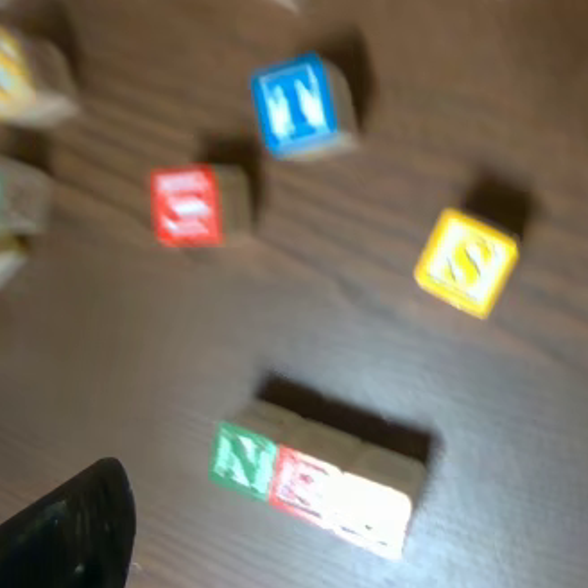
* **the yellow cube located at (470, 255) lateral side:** Right.
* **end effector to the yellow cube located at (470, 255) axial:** 13 centimeters.
